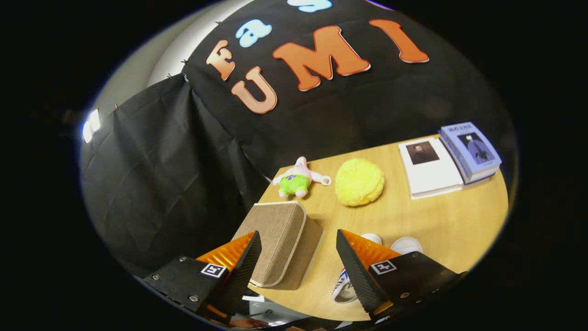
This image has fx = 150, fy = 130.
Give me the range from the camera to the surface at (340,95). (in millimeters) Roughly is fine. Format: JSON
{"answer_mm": 610}
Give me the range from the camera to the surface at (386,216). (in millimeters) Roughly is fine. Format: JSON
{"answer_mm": 365}
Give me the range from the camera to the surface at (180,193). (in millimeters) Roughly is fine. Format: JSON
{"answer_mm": 780}
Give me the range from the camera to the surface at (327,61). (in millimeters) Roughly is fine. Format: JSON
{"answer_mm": 490}
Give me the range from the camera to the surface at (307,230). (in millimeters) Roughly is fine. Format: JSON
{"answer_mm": 381}
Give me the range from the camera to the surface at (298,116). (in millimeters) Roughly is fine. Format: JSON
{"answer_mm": 804}
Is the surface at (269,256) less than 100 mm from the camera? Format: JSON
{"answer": false}
